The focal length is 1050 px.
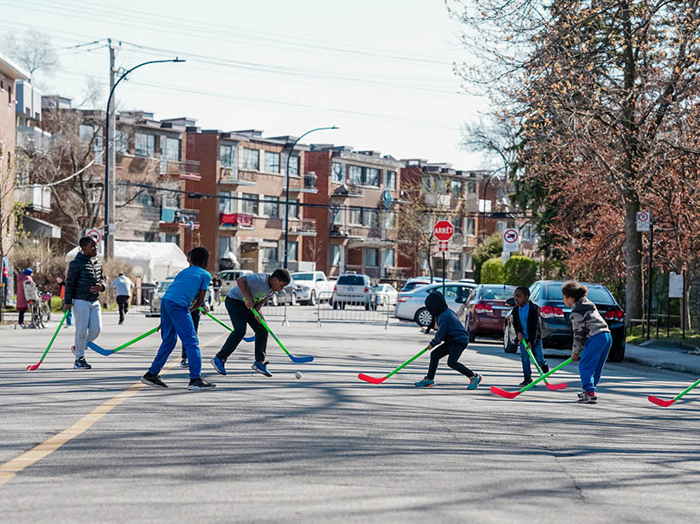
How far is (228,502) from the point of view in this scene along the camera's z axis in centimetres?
588

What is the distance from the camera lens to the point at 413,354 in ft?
66.8

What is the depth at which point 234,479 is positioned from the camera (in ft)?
21.5

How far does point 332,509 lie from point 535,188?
3887cm

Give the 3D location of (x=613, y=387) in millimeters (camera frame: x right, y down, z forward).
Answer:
(3709, 1773, 14734)

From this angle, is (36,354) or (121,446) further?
(36,354)

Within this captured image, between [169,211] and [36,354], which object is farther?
[169,211]

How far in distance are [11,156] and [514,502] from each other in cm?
3191

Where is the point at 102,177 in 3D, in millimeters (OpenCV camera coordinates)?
(-14968, -5118, 63156)

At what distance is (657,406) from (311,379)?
4.39 metres

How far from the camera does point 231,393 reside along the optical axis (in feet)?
38.1

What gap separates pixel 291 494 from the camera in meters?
6.13

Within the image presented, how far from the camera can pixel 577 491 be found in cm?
661

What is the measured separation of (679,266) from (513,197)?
18909mm

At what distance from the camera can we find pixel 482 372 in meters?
16.5

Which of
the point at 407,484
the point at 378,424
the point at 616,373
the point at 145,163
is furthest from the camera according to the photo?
the point at 145,163

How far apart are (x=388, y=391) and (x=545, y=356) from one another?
31.2ft

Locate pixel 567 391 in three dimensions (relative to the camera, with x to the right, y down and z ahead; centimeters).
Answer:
(293, 174, 1405)

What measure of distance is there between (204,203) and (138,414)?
220 ft

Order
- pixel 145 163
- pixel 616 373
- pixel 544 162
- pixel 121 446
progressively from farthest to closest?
pixel 145 163 > pixel 544 162 > pixel 616 373 > pixel 121 446

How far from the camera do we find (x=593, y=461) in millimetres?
7855

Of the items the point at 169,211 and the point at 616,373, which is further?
the point at 169,211

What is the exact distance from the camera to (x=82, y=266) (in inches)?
566
